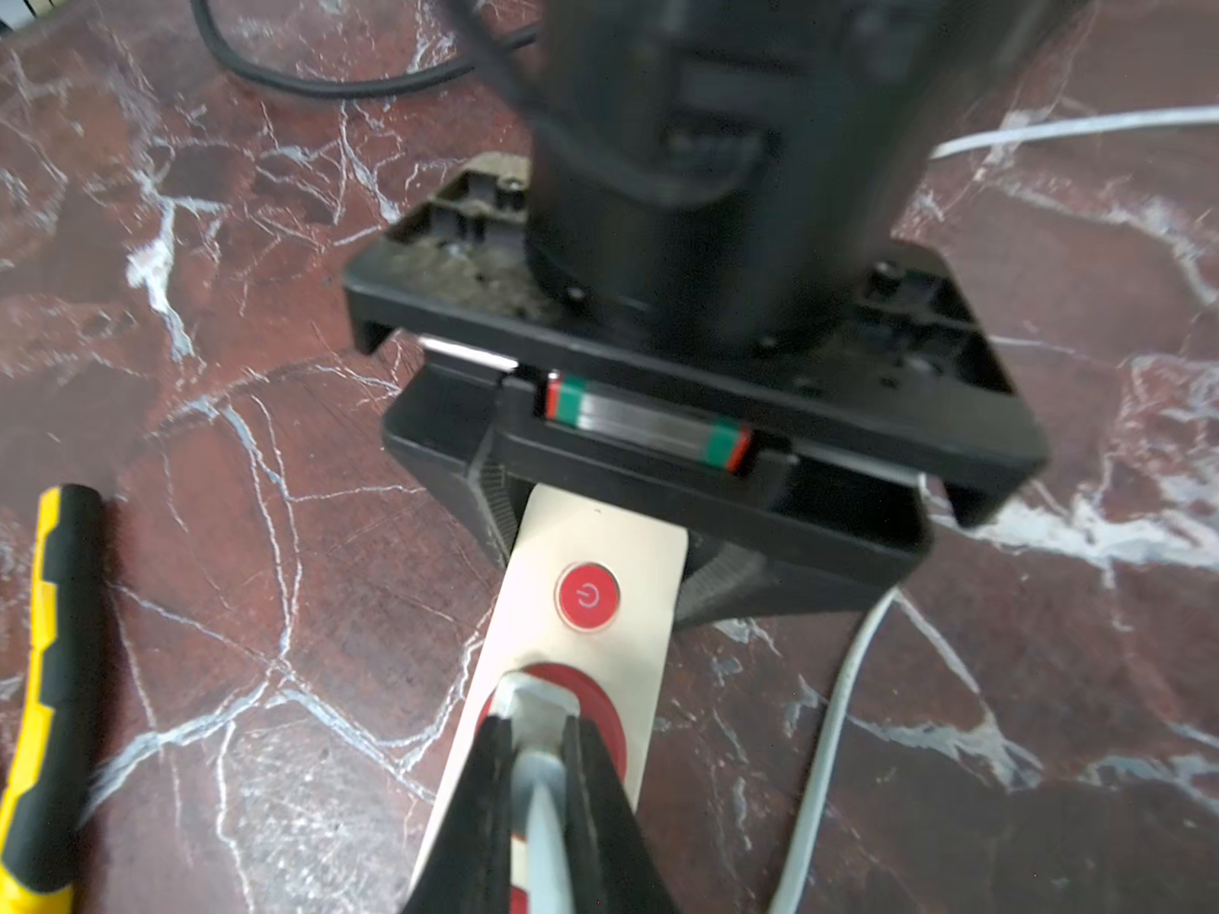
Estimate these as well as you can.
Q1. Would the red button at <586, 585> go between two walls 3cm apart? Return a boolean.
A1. true

